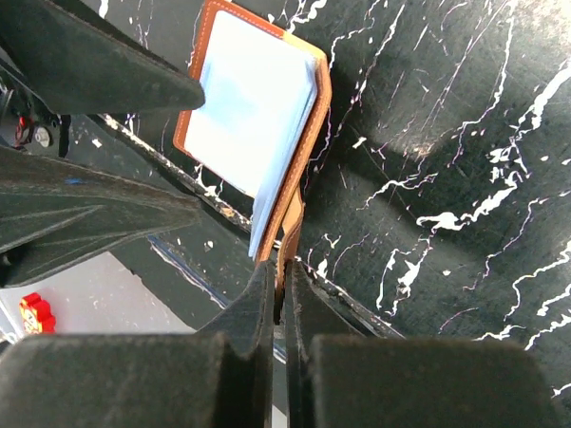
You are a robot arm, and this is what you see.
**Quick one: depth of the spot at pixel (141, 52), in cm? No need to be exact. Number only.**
16

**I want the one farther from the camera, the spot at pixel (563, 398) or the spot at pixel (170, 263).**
spot at pixel (170, 263)

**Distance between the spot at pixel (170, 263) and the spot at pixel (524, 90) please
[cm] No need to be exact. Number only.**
28

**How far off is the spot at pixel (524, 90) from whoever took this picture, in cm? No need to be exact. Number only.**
16

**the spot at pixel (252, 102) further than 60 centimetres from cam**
no

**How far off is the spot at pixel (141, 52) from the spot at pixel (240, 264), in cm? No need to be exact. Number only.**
17

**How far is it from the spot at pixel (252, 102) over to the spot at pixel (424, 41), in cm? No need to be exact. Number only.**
10

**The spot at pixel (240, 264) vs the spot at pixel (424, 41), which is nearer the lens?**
spot at pixel (424, 41)

